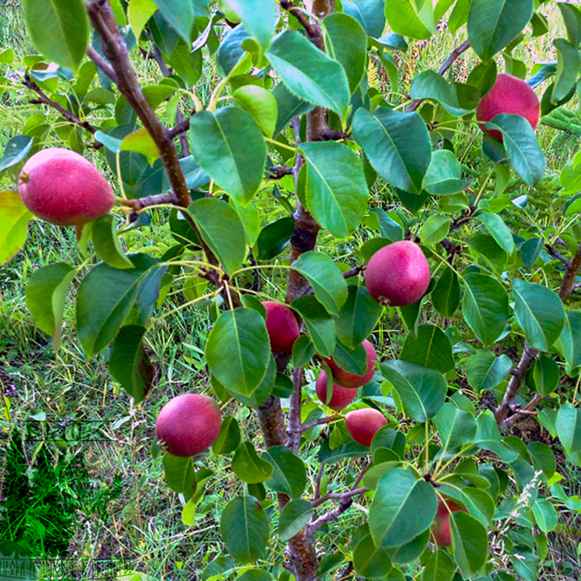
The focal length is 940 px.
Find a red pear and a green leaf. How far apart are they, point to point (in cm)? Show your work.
Red pear: at (64, 188), depth: about 67.3 cm
Green leaf: at (107, 301), depth: about 73.3 cm
Offset in the image plane: about 8.4 cm
Depth offset = 73.3 - 67.3 = 6.0 cm
Straight-line distance = sqrt(offset in the image plane^2 + depth offset^2) = sqrt(8.4^2 + 6.0^2) = 10.3 cm
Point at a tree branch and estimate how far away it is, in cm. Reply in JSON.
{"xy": [58, 107], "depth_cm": 89.8}
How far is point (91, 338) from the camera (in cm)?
72.9
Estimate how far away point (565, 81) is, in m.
0.86
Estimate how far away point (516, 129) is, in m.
0.82
